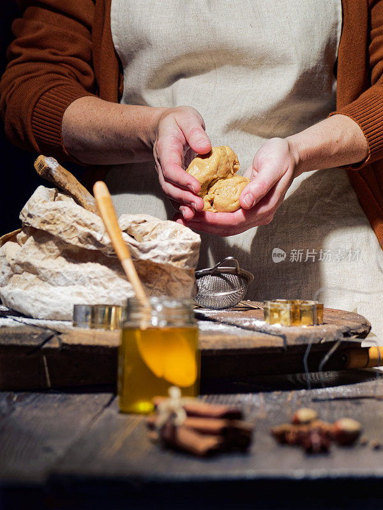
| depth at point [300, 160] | 0.999 m |
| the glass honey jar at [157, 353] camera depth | 0.630 m |
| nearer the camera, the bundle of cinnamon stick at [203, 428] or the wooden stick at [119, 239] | The bundle of cinnamon stick |
